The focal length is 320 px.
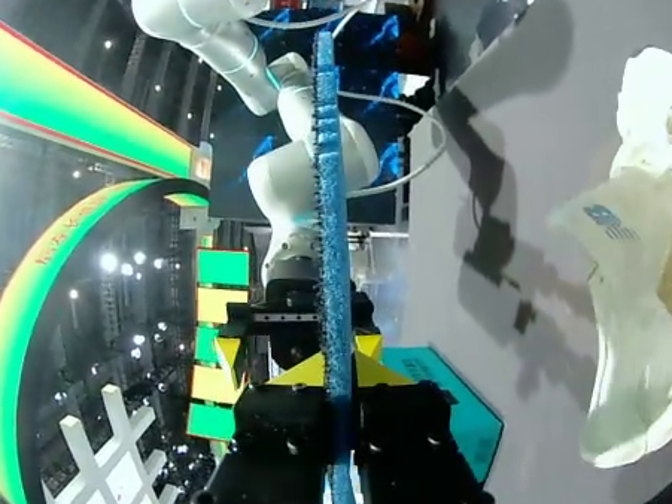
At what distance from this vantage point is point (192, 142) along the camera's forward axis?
258.23 inches

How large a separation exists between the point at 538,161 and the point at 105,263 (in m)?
6.137

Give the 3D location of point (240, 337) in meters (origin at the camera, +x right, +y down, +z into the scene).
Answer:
(-0.073, 0.066, 0.228)

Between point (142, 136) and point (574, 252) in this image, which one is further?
point (142, 136)

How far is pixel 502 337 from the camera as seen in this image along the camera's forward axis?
0.413m

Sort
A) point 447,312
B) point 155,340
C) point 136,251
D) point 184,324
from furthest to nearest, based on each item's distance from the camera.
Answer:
point 184,324 → point 155,340 → point 136,251 → point 447,312

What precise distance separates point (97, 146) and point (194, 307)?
4.934 m

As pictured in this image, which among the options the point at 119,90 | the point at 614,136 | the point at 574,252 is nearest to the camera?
the point at 614,136

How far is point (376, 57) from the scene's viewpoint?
90.00 inches

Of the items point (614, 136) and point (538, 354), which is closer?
point (614, 136)

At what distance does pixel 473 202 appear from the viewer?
0.531 metres

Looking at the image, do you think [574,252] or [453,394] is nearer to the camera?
[574,252]

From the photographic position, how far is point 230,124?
7.050ft

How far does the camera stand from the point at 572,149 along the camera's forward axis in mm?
264

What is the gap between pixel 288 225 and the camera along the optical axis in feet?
1.347

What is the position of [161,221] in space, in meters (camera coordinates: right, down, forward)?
(-3.849, -0.628, 6.179)

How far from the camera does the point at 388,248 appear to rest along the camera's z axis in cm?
478.2

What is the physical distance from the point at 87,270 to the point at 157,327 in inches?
96.83

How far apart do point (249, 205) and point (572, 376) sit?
2234 millimetres

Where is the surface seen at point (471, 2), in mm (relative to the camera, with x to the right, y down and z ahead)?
(1046, -1972, 1735)

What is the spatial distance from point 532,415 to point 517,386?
0.052 m

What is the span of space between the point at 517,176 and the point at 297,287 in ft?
1.103

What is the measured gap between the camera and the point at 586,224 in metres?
0.103
